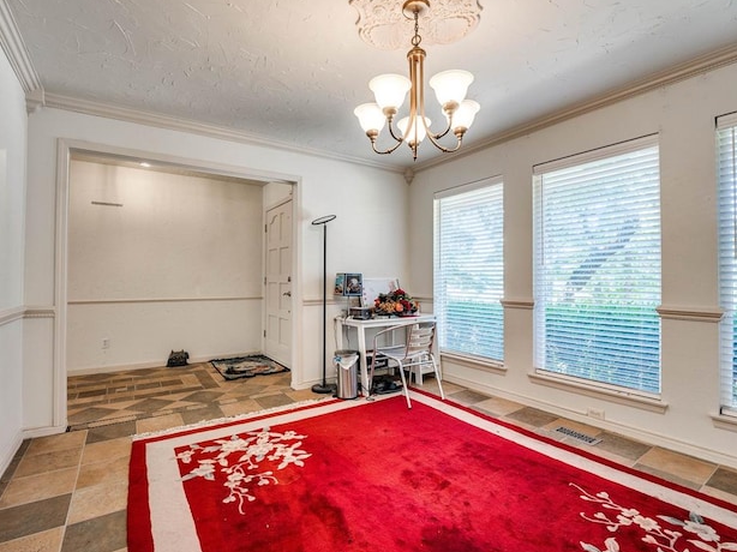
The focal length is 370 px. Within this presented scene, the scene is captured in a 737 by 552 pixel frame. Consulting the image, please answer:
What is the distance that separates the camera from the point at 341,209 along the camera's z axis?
433 cm

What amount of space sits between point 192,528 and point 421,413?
200cm

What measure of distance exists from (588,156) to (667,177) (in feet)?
1.93

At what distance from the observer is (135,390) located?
3942 mm

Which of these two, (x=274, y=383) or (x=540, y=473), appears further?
(x=274, y=383)

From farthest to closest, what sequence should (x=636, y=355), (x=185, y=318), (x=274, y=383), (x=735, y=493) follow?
1. (x=185, y=318)
2. (x=274, y=383)
3. (x=636, y=355)
4. (x=735, y=493)

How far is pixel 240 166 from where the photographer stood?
3653mm

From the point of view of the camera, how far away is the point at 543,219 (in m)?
3.40

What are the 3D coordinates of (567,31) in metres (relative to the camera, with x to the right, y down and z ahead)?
(1.15, -1.41, 2.16)

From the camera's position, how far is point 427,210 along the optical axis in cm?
464

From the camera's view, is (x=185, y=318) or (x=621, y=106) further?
(x=185, y=318)

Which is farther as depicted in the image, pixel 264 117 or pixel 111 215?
pixel 111 215

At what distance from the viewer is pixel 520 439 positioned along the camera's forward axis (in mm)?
2753

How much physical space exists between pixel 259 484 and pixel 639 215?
3.16 m

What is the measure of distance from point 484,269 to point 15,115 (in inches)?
157

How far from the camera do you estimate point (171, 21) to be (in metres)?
2.03

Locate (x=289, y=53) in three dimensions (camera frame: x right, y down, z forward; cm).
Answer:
(-49, -140, 233)

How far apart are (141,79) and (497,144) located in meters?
3.13

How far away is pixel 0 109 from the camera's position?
215 cm

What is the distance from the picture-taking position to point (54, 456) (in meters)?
2.49

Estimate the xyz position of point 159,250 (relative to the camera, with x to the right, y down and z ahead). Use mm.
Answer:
(-2865, -353, 5082)

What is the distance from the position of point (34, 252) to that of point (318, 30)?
262 centimetres

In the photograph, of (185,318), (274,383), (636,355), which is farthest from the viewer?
(185,318)
